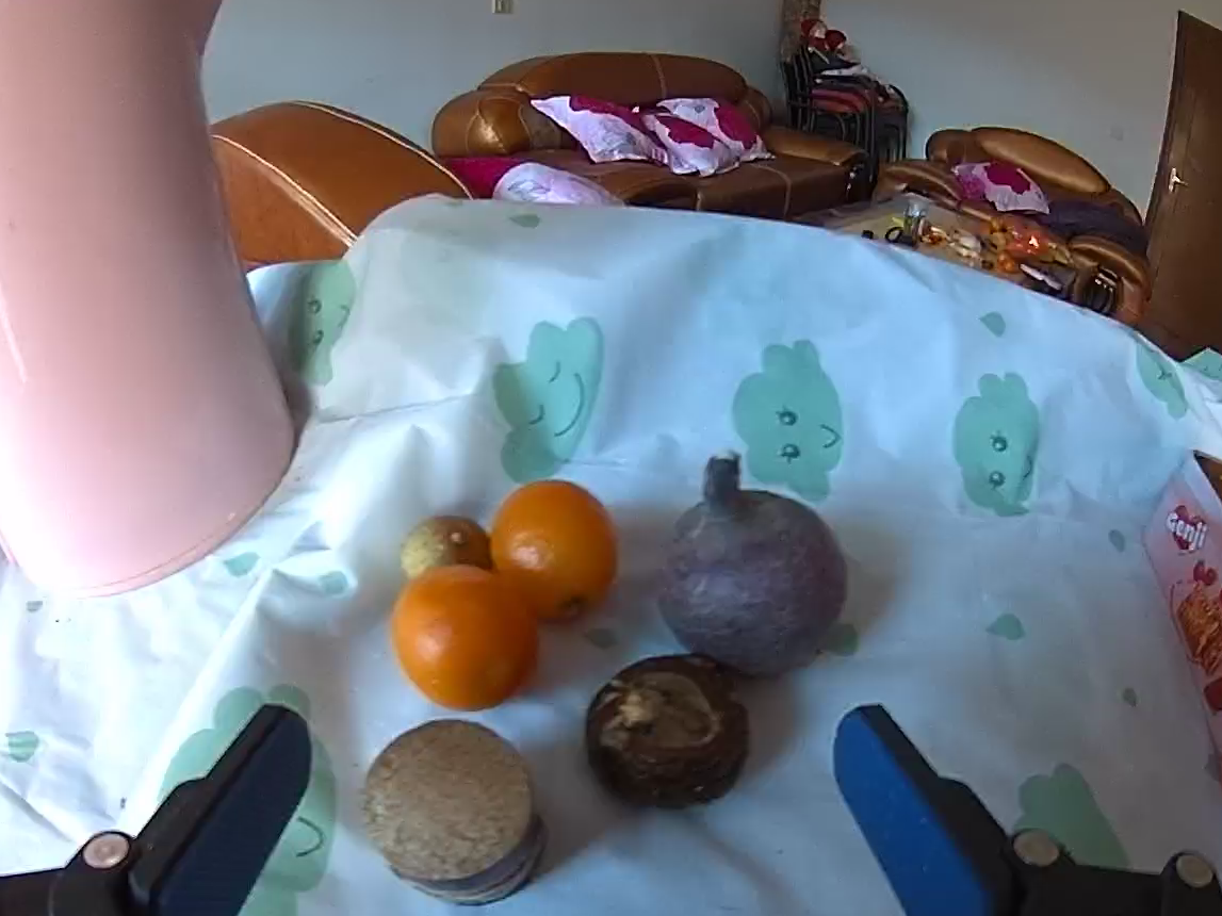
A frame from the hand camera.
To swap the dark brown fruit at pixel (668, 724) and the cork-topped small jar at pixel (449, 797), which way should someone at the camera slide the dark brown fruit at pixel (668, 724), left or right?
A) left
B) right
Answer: A
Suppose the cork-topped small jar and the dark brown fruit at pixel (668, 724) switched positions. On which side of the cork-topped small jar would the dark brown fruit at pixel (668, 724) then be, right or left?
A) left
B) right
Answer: A
